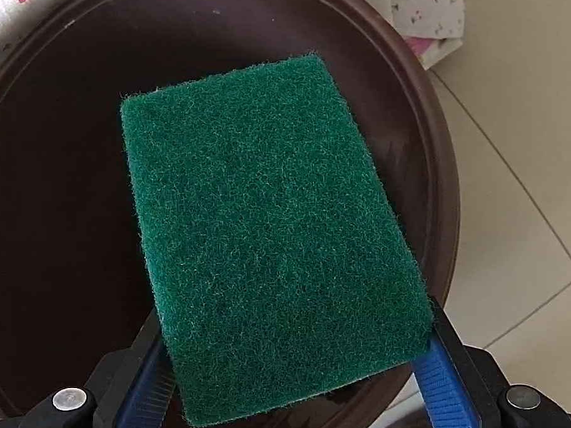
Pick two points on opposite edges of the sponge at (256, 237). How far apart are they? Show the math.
Actual size ≈ 5.5 cm
Edges: (147, 267), (388, 203)
Size in pixels = √((388 - 147)² + (267 - 203)²) = 249 px
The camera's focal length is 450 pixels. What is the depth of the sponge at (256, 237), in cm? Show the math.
Distance = focal length · actual size / size in pixels = 450 · 5.5 / 249 = 9.9 cm
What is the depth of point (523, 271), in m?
0.361
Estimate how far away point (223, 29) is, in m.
0.253
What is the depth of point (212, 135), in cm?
10.5
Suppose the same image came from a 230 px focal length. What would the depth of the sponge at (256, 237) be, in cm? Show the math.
Distance = focal length · actual size / size in pixels = 230 · 5.5 / 249 = 5.1 cm
